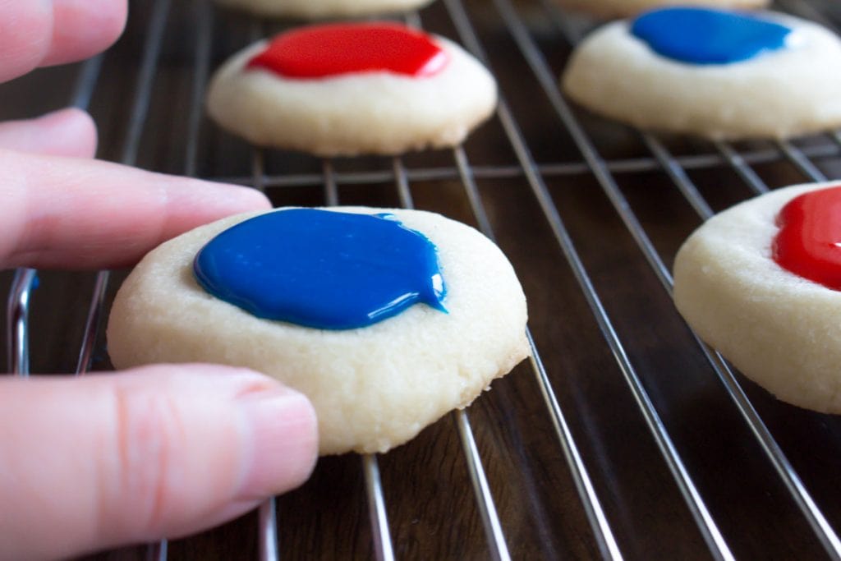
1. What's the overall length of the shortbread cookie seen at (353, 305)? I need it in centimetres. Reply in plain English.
5.0 cm or so.
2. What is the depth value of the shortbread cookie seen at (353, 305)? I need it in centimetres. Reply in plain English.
Estimated at 17.2 cm.
